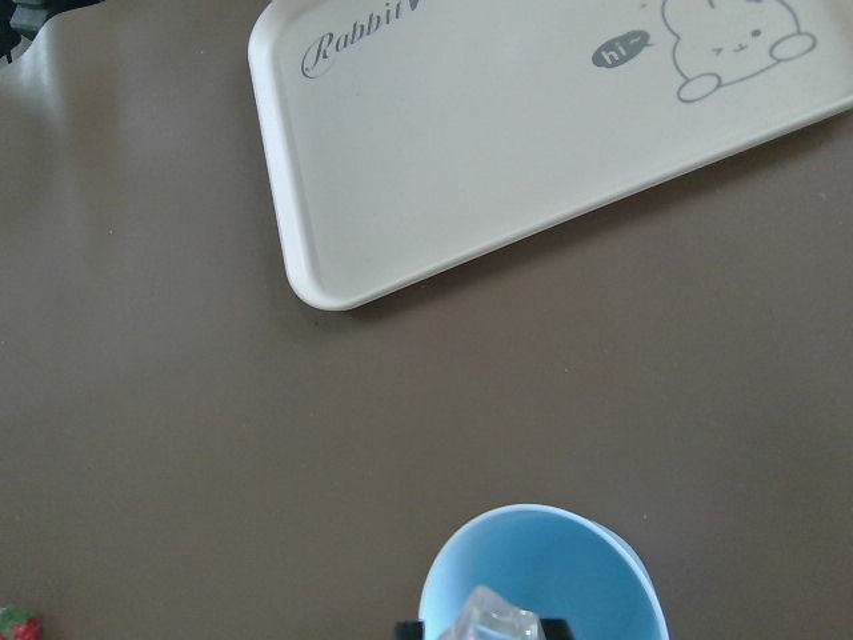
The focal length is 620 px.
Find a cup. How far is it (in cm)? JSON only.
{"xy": [555, 563], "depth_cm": 25.8}
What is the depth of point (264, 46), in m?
0.40
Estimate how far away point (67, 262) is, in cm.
43.9
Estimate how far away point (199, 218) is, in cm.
39.8
